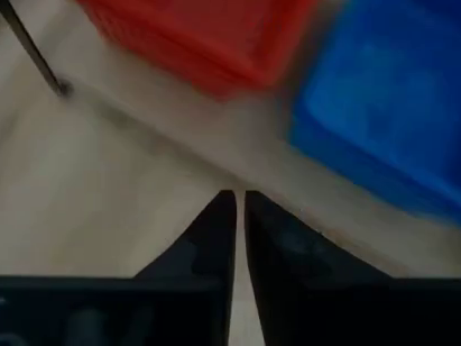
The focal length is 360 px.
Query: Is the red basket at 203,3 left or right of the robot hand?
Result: From the hand's current position, the red basket at 203,3 is to the left.
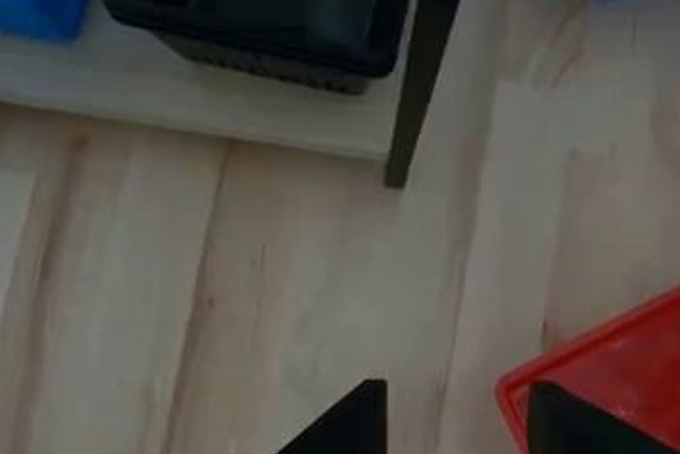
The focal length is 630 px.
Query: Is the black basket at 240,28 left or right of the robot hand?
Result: From the hand's current position, the black basket at 240,28 is to the left.
